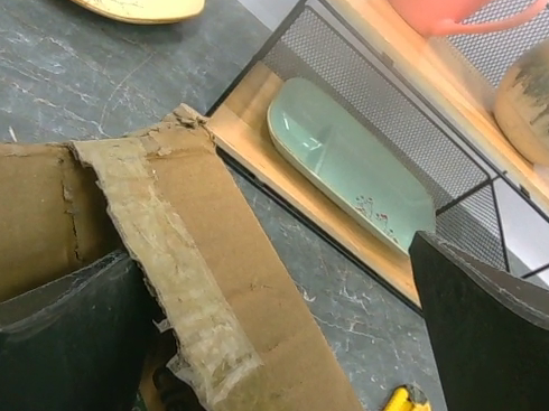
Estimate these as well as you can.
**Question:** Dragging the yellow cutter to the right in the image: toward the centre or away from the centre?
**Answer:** Away from the centre.

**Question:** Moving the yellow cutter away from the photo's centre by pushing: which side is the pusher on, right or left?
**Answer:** Left.

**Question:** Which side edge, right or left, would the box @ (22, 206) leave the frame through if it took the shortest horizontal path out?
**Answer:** Left.

